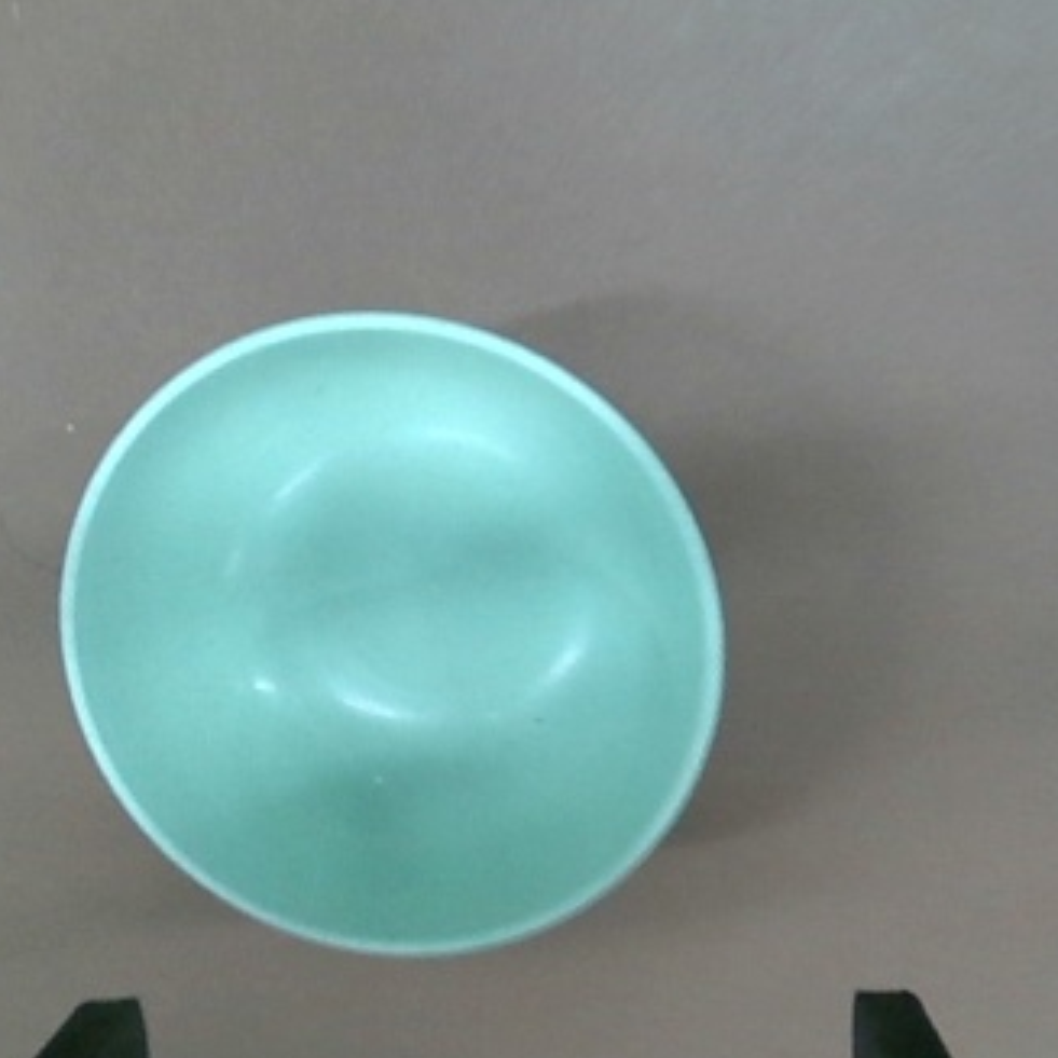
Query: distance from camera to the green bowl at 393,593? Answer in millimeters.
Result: 287 mm
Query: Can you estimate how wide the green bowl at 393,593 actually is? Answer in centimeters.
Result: 13.5 cm
